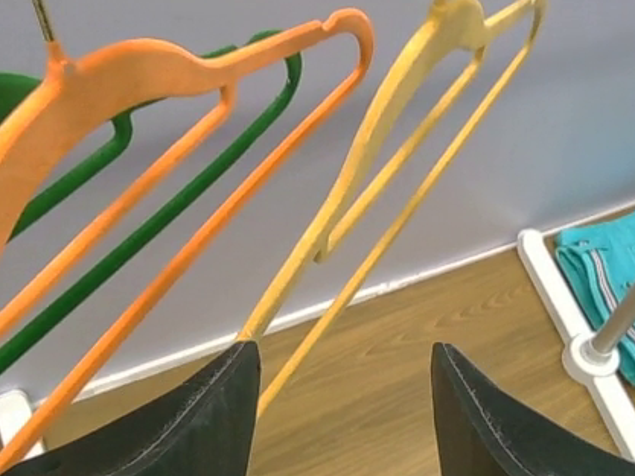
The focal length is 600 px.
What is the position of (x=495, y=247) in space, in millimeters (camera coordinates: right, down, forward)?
(233, 12, 764)

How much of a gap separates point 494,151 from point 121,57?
495 millimetres

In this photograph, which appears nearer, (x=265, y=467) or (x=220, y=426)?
(x=220, y=426)

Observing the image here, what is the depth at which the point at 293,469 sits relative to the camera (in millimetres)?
571

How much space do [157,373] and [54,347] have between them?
110 mm

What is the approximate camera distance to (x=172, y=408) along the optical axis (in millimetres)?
99

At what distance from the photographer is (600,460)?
0.07 meters

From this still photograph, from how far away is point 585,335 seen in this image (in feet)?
2.12

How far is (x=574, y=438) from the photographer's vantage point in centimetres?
8.0

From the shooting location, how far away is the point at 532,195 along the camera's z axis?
0.72m

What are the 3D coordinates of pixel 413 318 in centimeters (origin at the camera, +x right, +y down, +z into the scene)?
(11.3, 9.5, 68.9)

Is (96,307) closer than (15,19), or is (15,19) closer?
(15,19)

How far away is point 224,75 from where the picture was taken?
0.773 ft

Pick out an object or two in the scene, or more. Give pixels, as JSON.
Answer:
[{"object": "thin yellow triangular hanger", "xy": [404, 95]}, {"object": "orange hanger", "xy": [108, 79]}]

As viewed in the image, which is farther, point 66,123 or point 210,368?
point 66,123

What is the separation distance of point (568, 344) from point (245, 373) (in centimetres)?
61.2

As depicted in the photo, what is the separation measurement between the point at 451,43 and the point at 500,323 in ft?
1.69

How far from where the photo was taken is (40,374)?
58.8 centimetres
